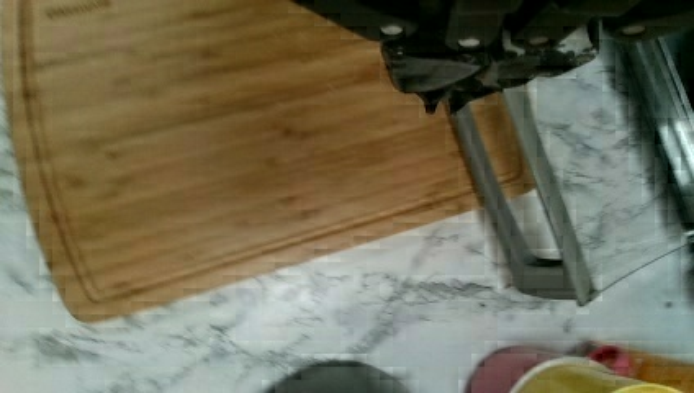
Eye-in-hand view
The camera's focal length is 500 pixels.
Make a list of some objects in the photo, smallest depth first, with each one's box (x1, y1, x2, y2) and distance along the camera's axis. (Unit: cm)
- wooden cutting board: [3, 0, 532, 321], 40.3 cm
- pink cup: [468, 346, 561, 393], 40.6 cm

